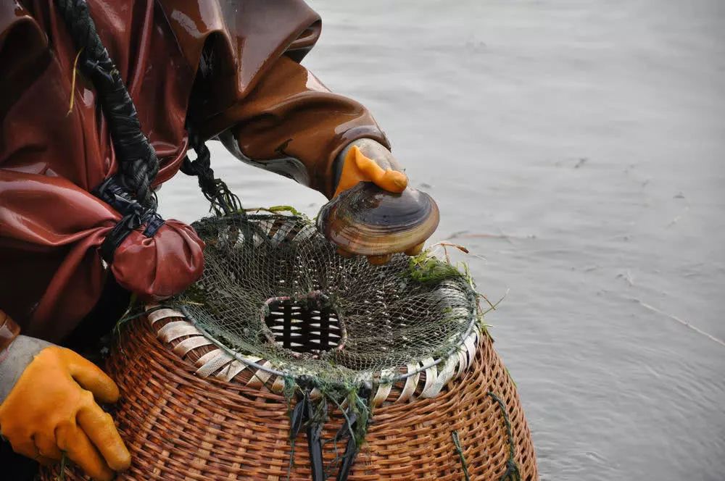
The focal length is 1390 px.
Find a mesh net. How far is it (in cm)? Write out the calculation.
Position in the image: (321, 300)
Edges: (201, 279), (469, 331)
Apparent size = √((469 − 201)² + (331 − 279)²) = 273 px
Actual size ≈ 33.1 cm
Distance = focal length × actual size ÷ apparent size = 1390 × 33.1 ÷ 273 = 168.5 cm
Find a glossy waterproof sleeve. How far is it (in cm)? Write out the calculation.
Position in the image: (296, 125)
Edges: (224, 114), (386, 143)
Apparent size = √((386 − 224)² + (143 − 114)²) = 165 px
Actual size ≈ 20.0 cm
Distance = focal length × actual size ÷ apparent size = 1390 × 20.0 ÷ 165 = 168.5 cm
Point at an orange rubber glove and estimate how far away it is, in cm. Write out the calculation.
Position in the image: (376, 173)
Edges: (362, 138), (389, 258)
Apparent size = √((389 − 362)² + (258 − 138)²) = 123 px
Actual size ≈ 14.3 cm
Distance = focal length × actual size ÷ apparent size = 1390 × 14.3 ÷ 123 = 161.6 cm
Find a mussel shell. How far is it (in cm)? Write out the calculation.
Position in the image: (378, 219)
Edges: (317, 224), (438, 216)
Apparent size = √((438 − 317)² + (224 − 216)²) = 121 px
Actual size ≈ 13.6 cm
Distance = focal length × actual size ÷ apparent size = 1390 × 13.6 ÷ 121 = 156.2 cm
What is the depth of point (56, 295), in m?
1.470
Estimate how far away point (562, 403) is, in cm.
225.6
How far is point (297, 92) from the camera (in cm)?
167.0
